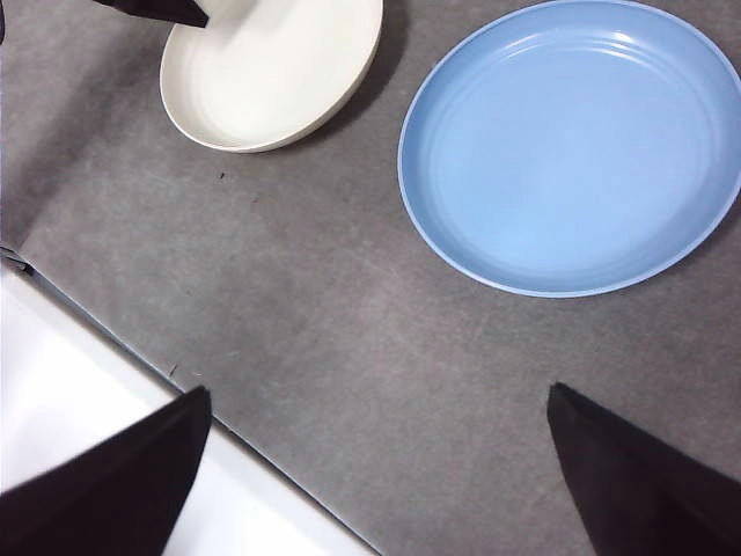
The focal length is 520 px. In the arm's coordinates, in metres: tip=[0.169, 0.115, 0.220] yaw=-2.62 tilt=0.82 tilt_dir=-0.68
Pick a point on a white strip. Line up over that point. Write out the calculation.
White strip: at (68, 394)
Going straight down, the gripper lands at: (506, 451)
Offset right in the picture ~ -0.330 m
Offset up in the picture ~ 0.046 m
Picture right, in the arm's axes = (cos(yaw), sin(yaw)) = (cos(-2.62), sin(-2.62)) = (-0.867, -0.498)
Picture up, in the arm's axes = (-sin(yaw), cos(yaw)) = (0.498, -0.867)
Move = offset right * picture right + offset up * picture up = -0.330 * (-0.867, -0.498) + 0.046 * (0.498, -0.867) = (0.309, 0.124) m
Target = tip + move = (0.169, 0.115) + (0.309, 0.124) = (0.478, 0.239) m
Distance to move = sqrt(0.309**2 + 0.124**2) = 0.333 m
Lined up before moving (within 0.02 m)? 0.333 >= 0.02, so no
